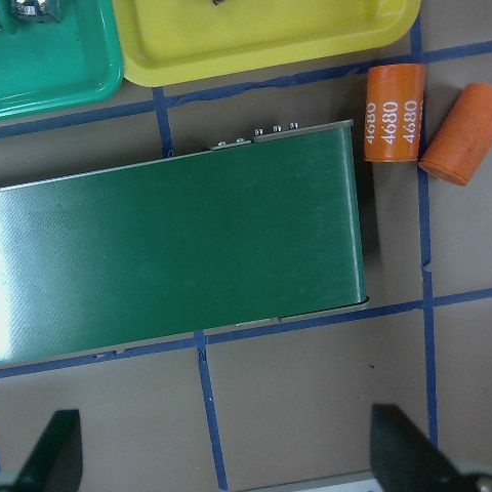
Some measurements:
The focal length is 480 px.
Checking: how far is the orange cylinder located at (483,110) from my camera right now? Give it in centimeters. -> 41.6 cm or so.
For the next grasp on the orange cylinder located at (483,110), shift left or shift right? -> For the orange cylinder located at (483,110), it's right.
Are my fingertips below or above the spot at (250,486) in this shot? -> In the shot, the fingertips are above the spot at (250,486).
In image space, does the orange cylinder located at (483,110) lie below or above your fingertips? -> In the picture, the orange cylinder located at (483,110) is above the fingertips.
